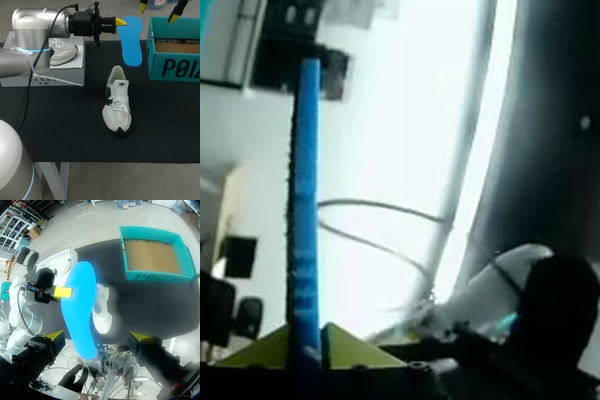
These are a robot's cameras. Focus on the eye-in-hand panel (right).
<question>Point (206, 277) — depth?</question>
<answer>2.07m</answer>
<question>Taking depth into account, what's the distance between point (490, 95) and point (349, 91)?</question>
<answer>1.09m</answer>
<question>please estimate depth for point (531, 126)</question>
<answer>3.17m</answer>
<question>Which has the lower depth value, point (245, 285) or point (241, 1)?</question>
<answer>Point (241, 1)</answer>
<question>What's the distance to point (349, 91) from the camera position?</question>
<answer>2.99m</answer>
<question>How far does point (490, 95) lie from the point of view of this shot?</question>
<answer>3.05m</answer>
